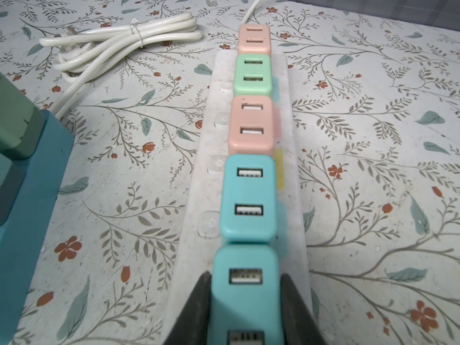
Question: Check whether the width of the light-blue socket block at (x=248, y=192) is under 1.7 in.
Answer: yes

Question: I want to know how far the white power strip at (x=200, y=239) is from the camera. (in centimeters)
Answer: The camera is 13.4 cm from the white power strip at (x=200, y=239).

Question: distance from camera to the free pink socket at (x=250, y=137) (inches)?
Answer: About 4.6 in.

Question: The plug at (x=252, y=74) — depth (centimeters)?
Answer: Estimated at 14.6 cm.

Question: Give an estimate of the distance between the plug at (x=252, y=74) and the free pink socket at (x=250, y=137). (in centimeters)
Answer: Estimated: 5.1 cm.

